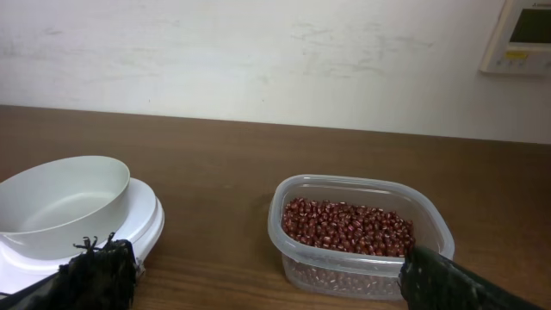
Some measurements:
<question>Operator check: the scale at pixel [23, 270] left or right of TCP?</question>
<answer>left</answer>
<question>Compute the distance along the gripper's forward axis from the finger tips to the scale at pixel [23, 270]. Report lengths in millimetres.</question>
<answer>109</answer>
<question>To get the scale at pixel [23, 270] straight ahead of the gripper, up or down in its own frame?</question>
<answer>down</answer>
